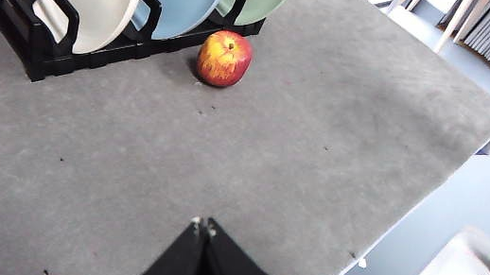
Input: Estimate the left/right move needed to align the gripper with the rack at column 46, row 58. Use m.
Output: 0.183 left
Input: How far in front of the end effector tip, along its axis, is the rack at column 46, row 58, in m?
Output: 0.394
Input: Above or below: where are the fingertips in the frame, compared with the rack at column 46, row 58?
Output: below
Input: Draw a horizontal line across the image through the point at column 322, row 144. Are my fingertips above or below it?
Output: below
